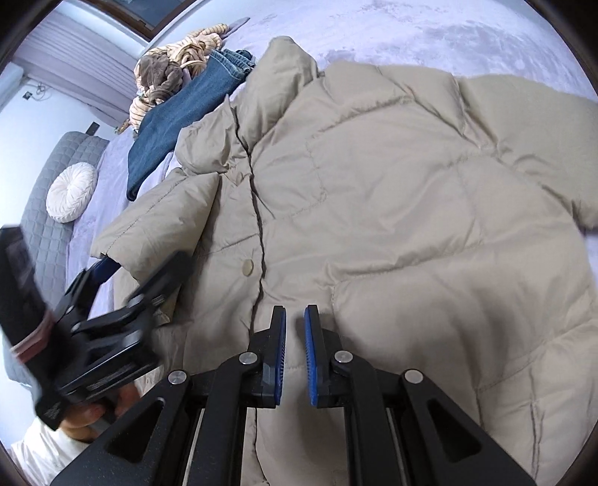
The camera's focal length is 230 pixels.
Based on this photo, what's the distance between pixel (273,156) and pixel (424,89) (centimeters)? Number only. 15.9
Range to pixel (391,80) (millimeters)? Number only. 166
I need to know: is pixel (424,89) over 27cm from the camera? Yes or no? no
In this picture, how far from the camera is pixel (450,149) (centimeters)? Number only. 12.9
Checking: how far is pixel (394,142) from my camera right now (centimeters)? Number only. 14.8
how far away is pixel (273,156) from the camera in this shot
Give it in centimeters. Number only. 21.5
